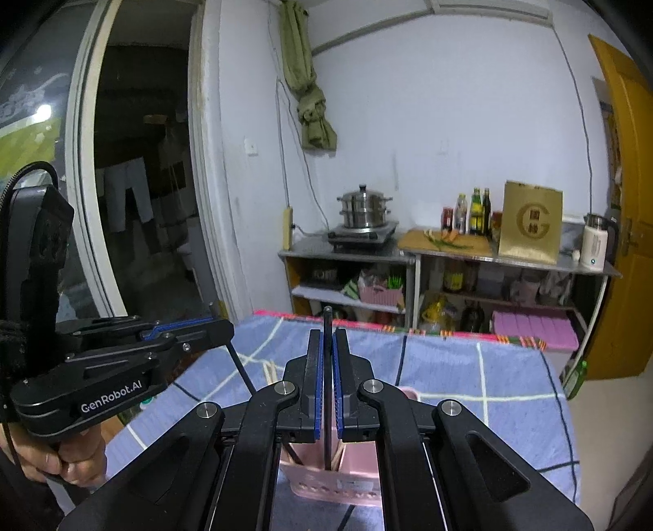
- Calculate the distance from point 524,362 to the basket near 358,487. I need it in cm.
- About 41.0 centimetres
- Nearer to camera: point 241,143, or the basket near 358,487?
- The basket near 358,487
- Of point 319,88 and point 431,340, which sits deeper in the scene?
- Point 319,88
- From where the camera sits, does point 187,292 lie nearer than point 394,462? (yes/no)
- No
- For this image, determine the depth of point 505,327. I need it in cm.
- About 101.9 centimetres
